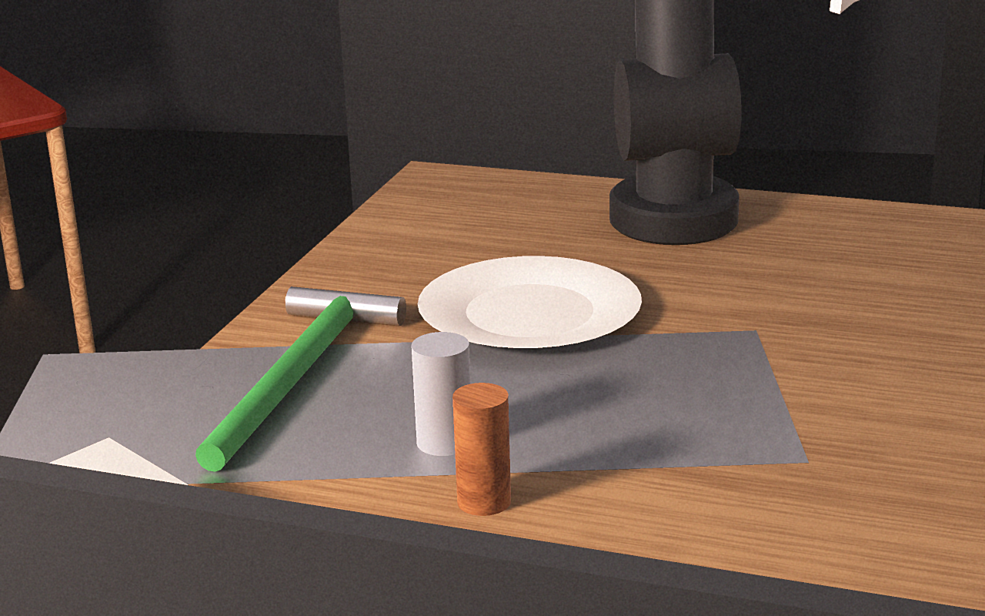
How far does the cylinder at pixel column 482, row 448 lie from the point of view of this shot?
around 1.13 meters

How far does the hammer at pixel column 296, row 361 lie from the point of view of this shot?
around 1.35 meters

How far does the plate at pixel column 529, row 302 lie from the point of view of this shot?
around 1.49 meters

How far does the point at column 642, row 453 lie from the point of view of this shot?
around 1.23 meters

How far does the point at column 525, row 308 lie from the point of view of this shot?
around 1.47 meters

How far does the point at column 642, row 63 lie from the point of view of this shot?
around 1.59 meters

The point at column 83, row 587 is how far from the camera?
around 0.83 meters

